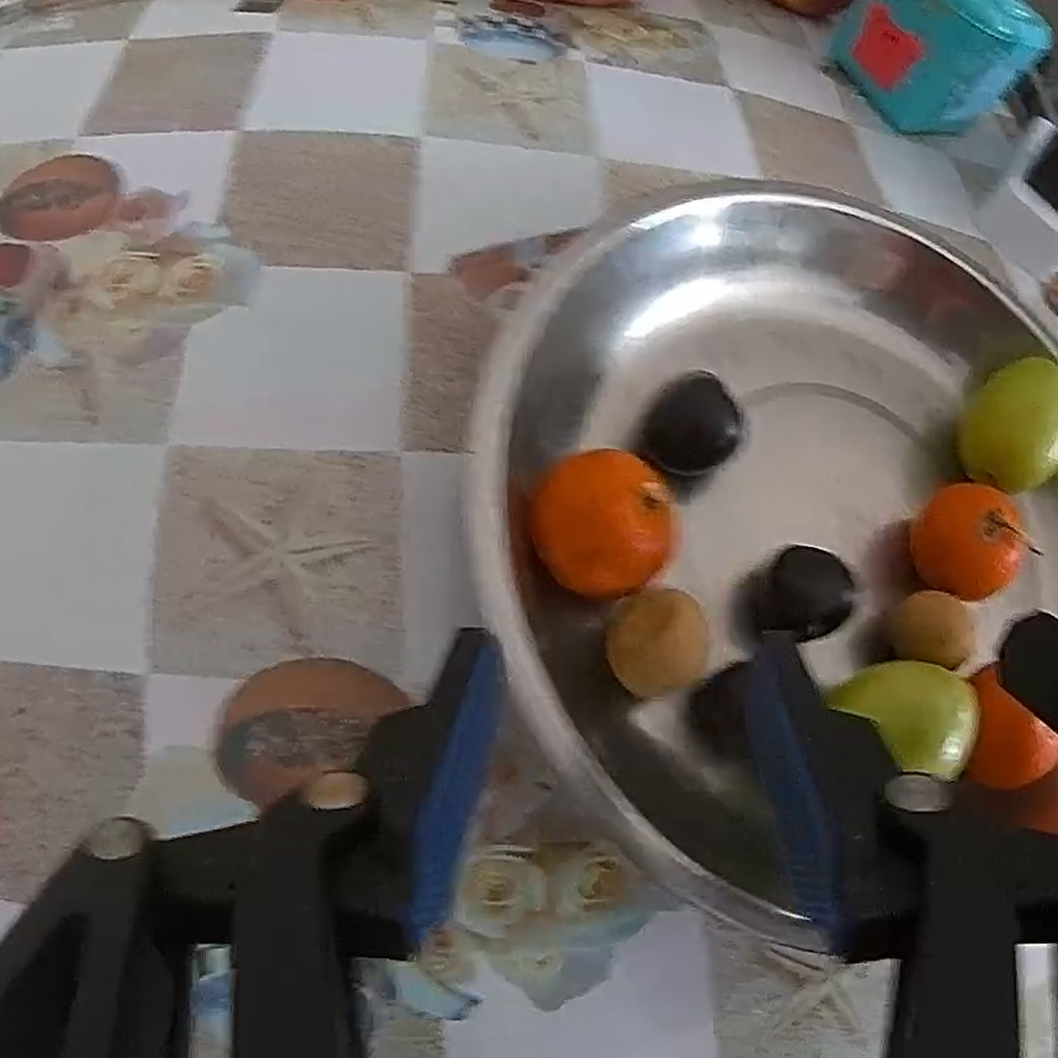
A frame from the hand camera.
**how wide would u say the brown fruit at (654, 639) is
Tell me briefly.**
0.025 meters or so.

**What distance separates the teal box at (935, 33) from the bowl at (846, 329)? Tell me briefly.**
About 0.169 meters, straight-line.

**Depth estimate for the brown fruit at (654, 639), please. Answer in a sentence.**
That's 0.174 meters.

